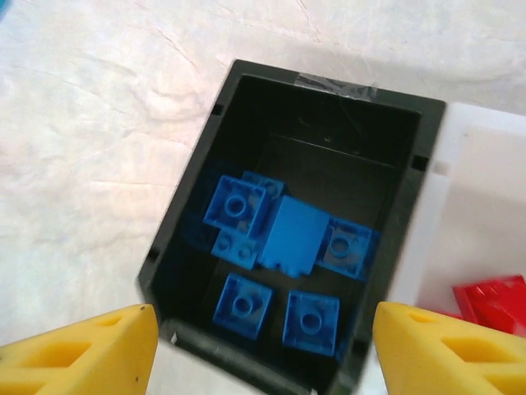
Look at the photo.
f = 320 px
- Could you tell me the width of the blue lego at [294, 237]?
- about 3.3 cm
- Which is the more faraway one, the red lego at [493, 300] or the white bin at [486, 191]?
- the white bin
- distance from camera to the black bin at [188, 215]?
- about 18.5 cm
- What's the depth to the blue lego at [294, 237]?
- about 19.1 cm
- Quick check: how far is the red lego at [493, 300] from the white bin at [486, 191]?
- about 8.1 cm
